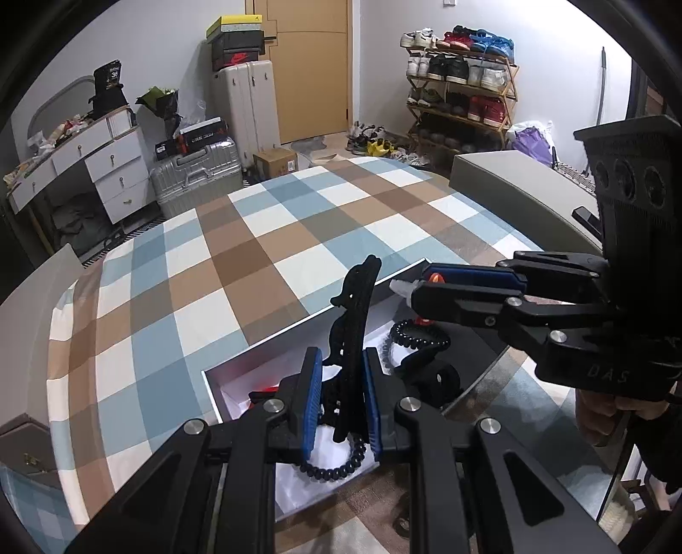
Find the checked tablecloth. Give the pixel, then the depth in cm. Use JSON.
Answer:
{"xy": [255, 255], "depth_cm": 30.2}

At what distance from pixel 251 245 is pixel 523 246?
1.264 feet

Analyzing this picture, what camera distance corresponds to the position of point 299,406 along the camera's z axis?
0.08 m

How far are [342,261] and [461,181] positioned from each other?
33.6cm

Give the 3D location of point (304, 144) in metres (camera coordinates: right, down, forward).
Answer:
(-0.302, -1.201, 1.889)

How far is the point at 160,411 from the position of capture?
171mm

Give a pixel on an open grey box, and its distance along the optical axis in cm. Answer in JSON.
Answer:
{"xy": [312, 320], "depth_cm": 16.5}

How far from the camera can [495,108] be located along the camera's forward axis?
92.0cm

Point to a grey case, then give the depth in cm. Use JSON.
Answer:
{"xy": [197, 176], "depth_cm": 107.1}

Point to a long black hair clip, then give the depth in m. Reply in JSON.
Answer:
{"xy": [356, 307], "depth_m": 0.123}

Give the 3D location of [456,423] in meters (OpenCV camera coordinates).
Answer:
(0.037, 0.043, 0.071)

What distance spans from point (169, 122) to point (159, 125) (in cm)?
11.8

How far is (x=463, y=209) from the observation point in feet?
1.23

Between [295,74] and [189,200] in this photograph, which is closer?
[189,200]

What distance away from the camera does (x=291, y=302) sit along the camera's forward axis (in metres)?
0.25

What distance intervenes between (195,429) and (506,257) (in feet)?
1.20

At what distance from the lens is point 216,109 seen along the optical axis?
50.42 inches

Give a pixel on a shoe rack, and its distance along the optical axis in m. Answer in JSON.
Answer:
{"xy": [460, 98], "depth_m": 1.065}

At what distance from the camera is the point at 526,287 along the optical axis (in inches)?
4.60

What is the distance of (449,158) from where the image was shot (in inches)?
52.73

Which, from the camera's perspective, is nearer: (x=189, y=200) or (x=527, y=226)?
(x=527, y=226)

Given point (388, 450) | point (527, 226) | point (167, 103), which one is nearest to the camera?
point (388, 450)
